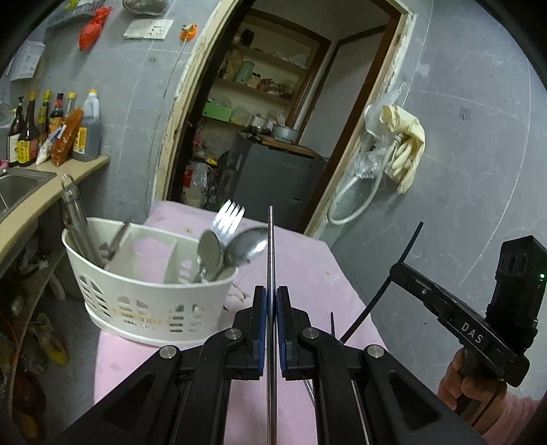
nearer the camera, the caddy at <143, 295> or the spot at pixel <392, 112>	caddy at <143, 295>
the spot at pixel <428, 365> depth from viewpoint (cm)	42.1
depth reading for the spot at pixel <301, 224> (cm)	107.0
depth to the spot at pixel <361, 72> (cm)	95.7
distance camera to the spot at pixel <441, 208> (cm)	50.7
